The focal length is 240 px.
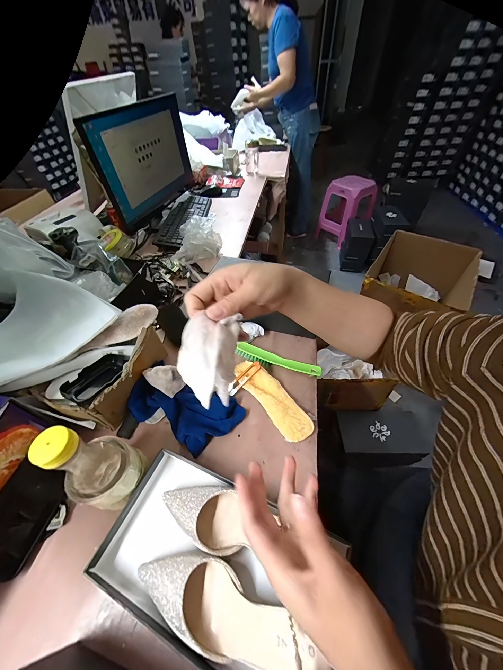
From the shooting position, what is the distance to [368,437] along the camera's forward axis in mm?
915

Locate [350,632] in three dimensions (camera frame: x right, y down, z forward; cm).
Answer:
(6.0, 17.9, 14.5)

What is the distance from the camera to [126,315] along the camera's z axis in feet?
1.537

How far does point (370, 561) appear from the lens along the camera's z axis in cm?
35.4

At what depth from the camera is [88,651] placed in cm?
28.3

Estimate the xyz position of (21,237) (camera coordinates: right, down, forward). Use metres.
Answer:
(-0.408, -0.173, 0.428)

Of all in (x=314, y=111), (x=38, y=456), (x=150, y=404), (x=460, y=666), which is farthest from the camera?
(x=314, y=111)

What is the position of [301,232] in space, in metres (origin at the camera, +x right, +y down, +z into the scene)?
(0.475, -0.968, 2.277)

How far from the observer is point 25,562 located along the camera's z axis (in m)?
0.340

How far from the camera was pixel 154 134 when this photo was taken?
32.21 inches

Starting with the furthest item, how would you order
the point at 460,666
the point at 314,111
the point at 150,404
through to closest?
1. the point at 314,111
2. the point at 150,404
3. the point at 460,666

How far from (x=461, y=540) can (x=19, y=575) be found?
54.0cm

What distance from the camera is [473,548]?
0.673ft

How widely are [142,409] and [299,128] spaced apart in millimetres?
1959

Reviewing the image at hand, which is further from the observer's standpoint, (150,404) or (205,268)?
(205,268)

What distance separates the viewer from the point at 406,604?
31.0 cm

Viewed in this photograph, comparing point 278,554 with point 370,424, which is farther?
point 370,424

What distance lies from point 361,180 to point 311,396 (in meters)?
2.128

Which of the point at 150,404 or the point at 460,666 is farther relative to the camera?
the point at 150,404

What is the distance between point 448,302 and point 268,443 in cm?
144.4

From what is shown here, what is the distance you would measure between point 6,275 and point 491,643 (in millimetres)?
783

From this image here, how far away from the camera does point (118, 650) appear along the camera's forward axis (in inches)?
11.29

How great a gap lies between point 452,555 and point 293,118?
2.087m
